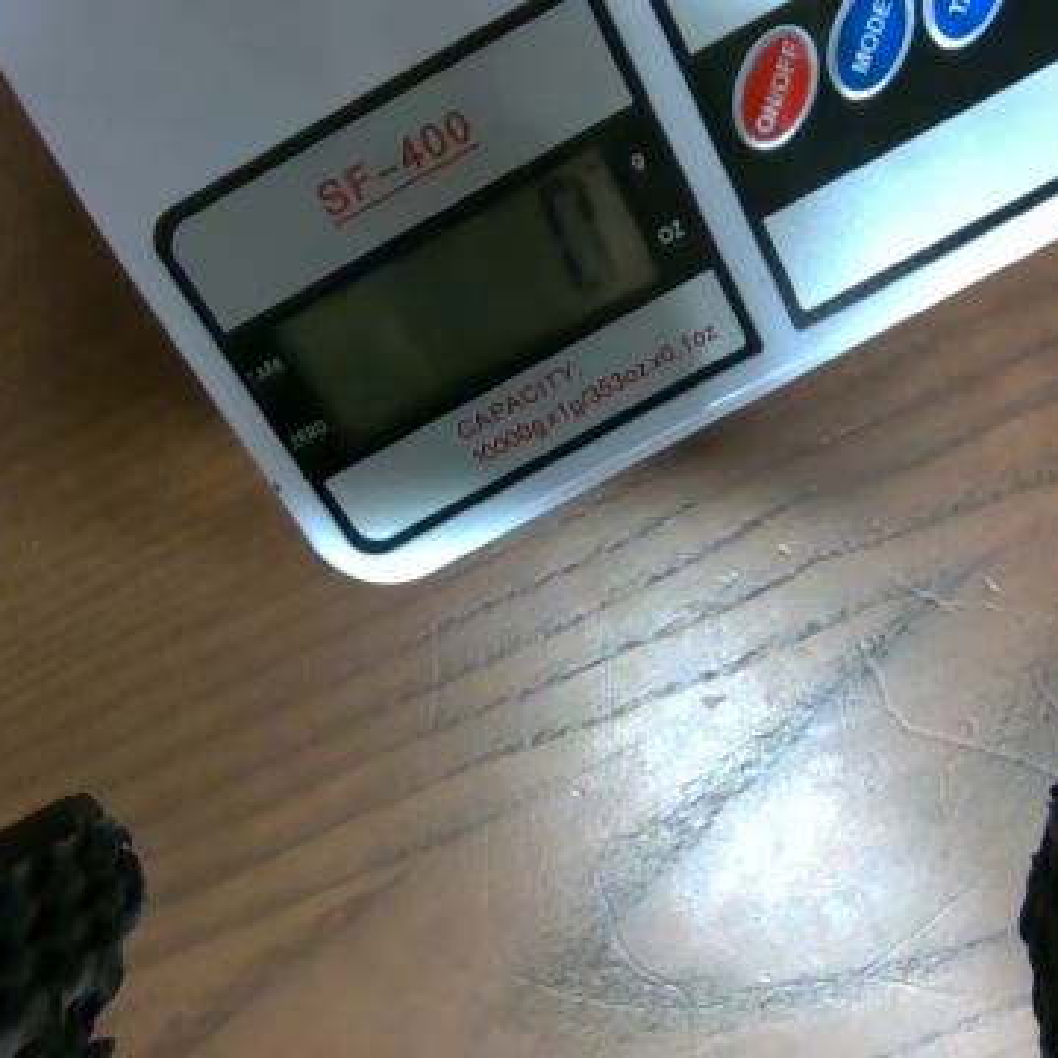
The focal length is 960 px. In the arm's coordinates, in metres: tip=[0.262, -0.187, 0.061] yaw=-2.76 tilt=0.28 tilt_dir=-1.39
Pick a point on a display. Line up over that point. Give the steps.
Display: at (436, 324)
Going straight down, the gripper lands at: (559, 645)
Gap right in the image ≈ -0.018 m
Gap up in the image ≈ 0.054 m
Image right, in the arm's axes = (cos(yaw), sin(yaw)) = (cos(-2.76), sin(-2.76)) = (-0.928, -0.372)
Image up, in the arm's axes = (-sin(yaw), cos(yaw)) = (0.372, -0.928)
Move = gap right × image right + gap up × image up = -0.018 × (-0.928, -0.372) + 0.054 × (0.372, -0.928) = (0.037, -0.043) m
Target = tip + move = (0.262, -0.187) + (0.037, -0.043) = (0.299, -0.230) m
Distance to move = √(0.037² + (-0.043)²) = 0.057 m
Lined up to begin with (within 0.02 m)? 0.057 ≥ 0.02, so no
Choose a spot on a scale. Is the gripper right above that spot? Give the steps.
Scale: at (501, 224)
Going straight down, the gripper lands at: (559, 645)
Gap right in the image ≈ -0.010 m
Gap up in the image ≈ 0.067 m
Image right, in the arm's axes = (cos(yaw), sin(yaw)) = (cos(-2.76), sin(-2.76)) = (-0.928, -0.372)
Image up, in the arm's axes = (-sin(yaw), cos(yaw)) = (0.372, -0.928)
Move = gap right × image right + gap up × image up = -0.010 × (-0.928, -0.372) + 0.067 × (0.372, -0.928) = (0.034, -0.058) m
Target = tip + move = (0.262, -0.187) + (0.034, -0.058) = (0.296, -0.245) m
Distance to move = √(0.034² + (-0.058)²) = 0.067 m
Lined up (within 0.02 m)? 0.067 ≥ 0.02, so no
